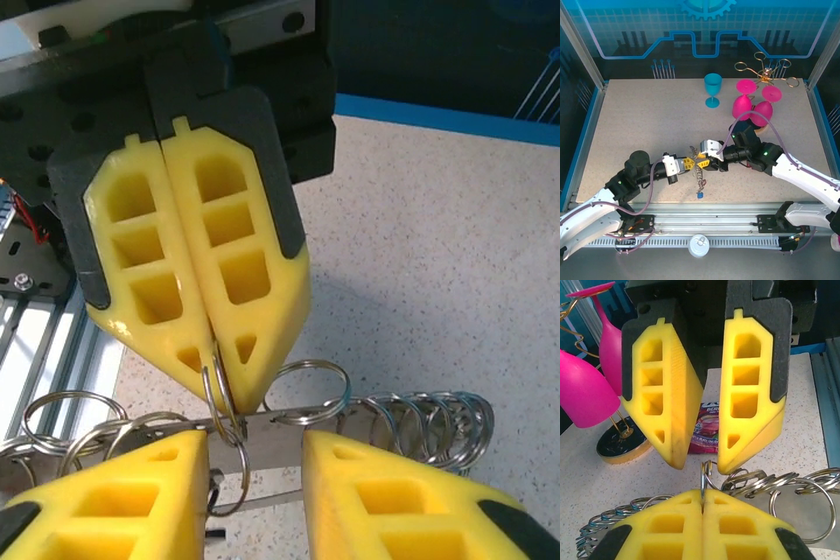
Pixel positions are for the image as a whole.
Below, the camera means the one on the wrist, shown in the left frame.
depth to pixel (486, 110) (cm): 69.1
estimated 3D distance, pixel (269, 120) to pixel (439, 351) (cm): 34.3
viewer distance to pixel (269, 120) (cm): 10.5
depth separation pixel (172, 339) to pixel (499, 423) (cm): 27.0
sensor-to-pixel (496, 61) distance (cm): 63.3
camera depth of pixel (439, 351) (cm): 40.3
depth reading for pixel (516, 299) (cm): 45.8
